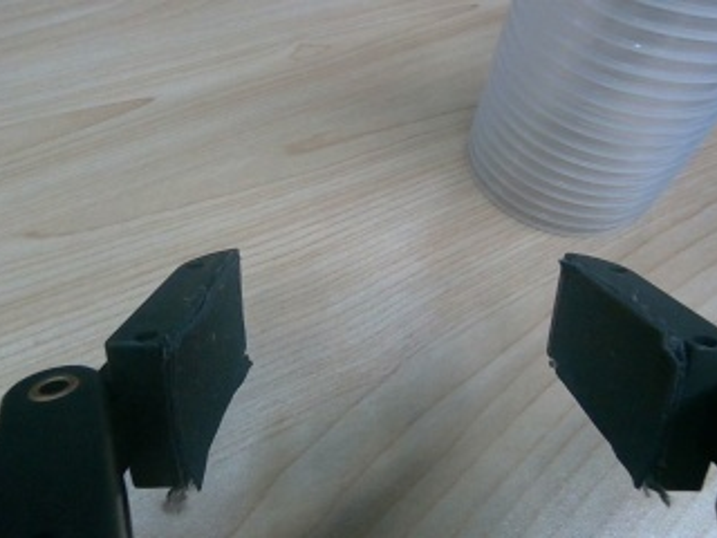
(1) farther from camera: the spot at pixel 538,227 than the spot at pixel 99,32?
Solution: No
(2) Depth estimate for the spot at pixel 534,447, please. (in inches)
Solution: 4.8 inches
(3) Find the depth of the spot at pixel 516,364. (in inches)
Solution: 5.3 inches
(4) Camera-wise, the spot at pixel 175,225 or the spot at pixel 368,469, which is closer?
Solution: The spot at pixel 368,469
